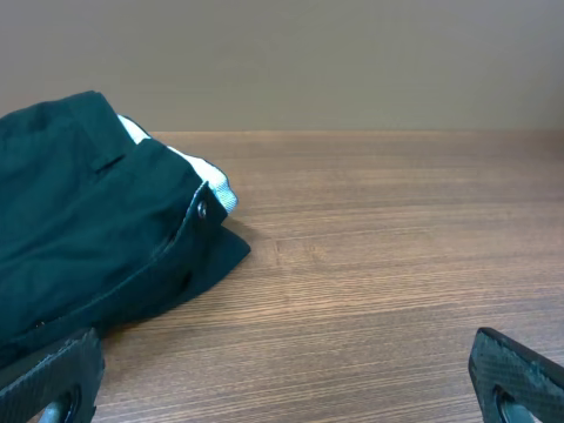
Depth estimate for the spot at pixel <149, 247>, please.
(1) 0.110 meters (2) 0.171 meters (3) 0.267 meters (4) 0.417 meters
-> 3
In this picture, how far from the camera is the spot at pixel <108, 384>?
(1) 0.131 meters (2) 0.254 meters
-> 2
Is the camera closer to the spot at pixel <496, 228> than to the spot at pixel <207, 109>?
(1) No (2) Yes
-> 2
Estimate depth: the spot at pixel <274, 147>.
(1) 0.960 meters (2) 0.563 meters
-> 2
